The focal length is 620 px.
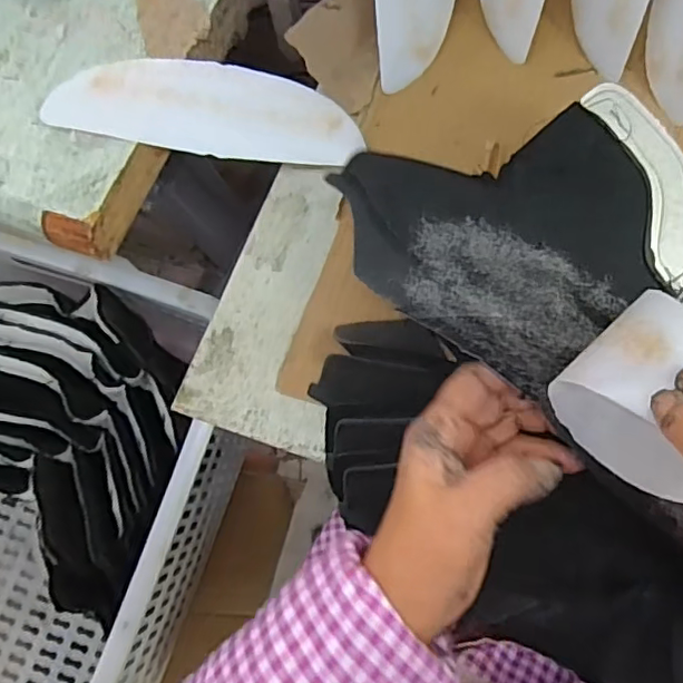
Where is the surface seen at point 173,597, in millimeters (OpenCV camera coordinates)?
(-150, 235, 660)

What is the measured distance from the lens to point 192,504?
0.638 metres

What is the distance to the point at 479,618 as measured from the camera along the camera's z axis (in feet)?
1.290

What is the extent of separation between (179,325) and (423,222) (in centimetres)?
36.4

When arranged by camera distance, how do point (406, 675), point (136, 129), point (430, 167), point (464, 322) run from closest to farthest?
point (406, 675) → point (464, 322) → point (430, 167) → point (136, 129)

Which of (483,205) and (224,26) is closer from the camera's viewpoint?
(483,205)

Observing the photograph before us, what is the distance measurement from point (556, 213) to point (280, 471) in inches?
24.23

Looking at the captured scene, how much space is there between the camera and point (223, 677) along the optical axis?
12.32 inches

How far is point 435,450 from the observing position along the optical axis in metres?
0.297

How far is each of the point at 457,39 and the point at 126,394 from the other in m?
0.459

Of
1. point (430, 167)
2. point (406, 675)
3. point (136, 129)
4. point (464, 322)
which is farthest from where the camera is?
point (136, 129)

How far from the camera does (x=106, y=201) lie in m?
0.454

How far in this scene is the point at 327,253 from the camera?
47.3 cm

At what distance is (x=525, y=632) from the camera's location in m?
0.381

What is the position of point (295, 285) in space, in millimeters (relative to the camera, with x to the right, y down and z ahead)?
(-31, -44, 473)

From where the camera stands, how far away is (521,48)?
456mm

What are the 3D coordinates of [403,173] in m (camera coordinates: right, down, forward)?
(0.039, -0.104, 0.369)

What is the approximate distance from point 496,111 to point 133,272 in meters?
0.355

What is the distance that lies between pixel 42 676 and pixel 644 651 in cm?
67.5

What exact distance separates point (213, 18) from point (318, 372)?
11.26 inches

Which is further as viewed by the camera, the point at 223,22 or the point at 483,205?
the point at 223,22

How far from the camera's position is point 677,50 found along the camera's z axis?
16.01 inches

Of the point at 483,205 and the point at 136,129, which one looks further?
the point at 136,129
